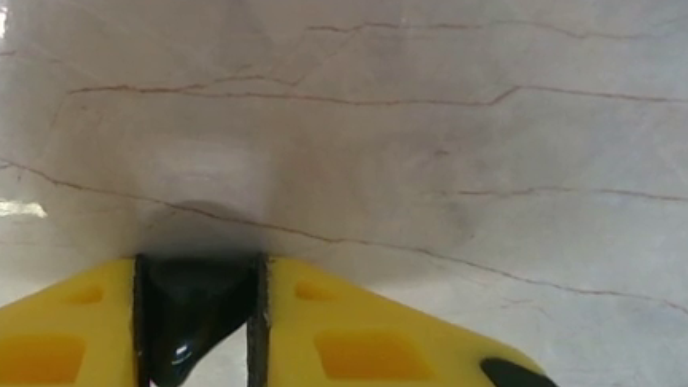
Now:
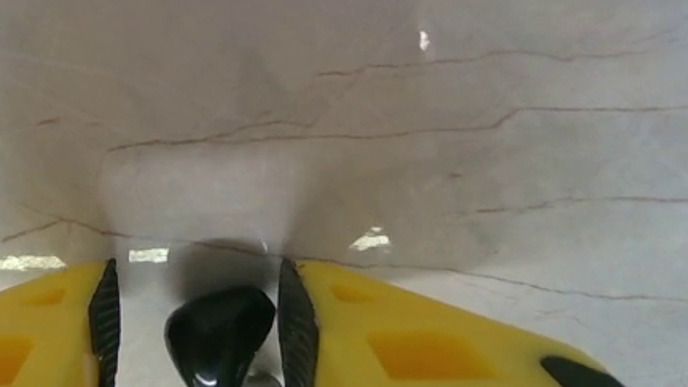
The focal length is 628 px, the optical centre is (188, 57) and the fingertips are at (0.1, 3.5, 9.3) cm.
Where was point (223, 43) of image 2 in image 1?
out of view
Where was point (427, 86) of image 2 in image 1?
[426, 53]
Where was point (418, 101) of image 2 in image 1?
[414, 67]
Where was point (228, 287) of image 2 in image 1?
[192, 254]
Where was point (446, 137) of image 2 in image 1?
[439, 110]
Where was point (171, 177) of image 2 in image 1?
[137, 128]
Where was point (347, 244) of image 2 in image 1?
[319, 215]
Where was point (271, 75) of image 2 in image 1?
[258, 24]
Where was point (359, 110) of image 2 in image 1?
[349, 72]
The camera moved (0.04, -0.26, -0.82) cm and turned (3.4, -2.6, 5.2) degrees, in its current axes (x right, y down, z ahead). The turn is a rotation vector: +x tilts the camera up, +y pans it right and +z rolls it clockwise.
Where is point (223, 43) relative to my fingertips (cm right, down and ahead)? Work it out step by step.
Match in image 1: out of view, so can't triangulate
Depth ≈ 7.3 cm
Right of the camera = (x - centre x) · depth / focal length = (223 - 188) · 7.3 / 628 = 0.4 cm
Down from the camera = (y - centre y) · depth / focal length = (43 - 57) · 7.3 / 628 = -0.2 cm
Offset = (right, down, depth) - fingertips = (0.4, -0.2, 7.3) - (0.1, 3.5, 9.3) = (0.3, -3.7, -2.0) cm
Between the fingers? no
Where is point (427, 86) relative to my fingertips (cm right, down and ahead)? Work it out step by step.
Match in image 1: (426, 53)
Lens distortion: small
Corrected for the turn = (426, 53) rotated by (-3.4, 2.6, -5.2) degrees = (460, 67)
Disparity in x = 460 - 427 = 33 px
Pixels from centre = 460 - 188 = 272 px
Depth = (focal length · move right - pixels from centre · move ahead) / disparity = (628 · 0.04 - 272 · (-0.82)) / 33 = (25.12 - (-223.04)) / 33 = 248.16 / 33 = 7.5 cm
Right of the camera = (x - centre x) · depth / focal length = (427 - 188) · 7.5 / 628 = 2.9 cm
Down from the camera = (y - centre y) · depth / focal length = (86 - 57) · 7.5 / 628 = 0.3 cm
Offset = (right, down, depth) - fingertips = (2.9, 0.3, 7.5) - (0.1, 3.5, 9.3) = (2.8, -3.2, -1.8) cm
Between the fingers? no
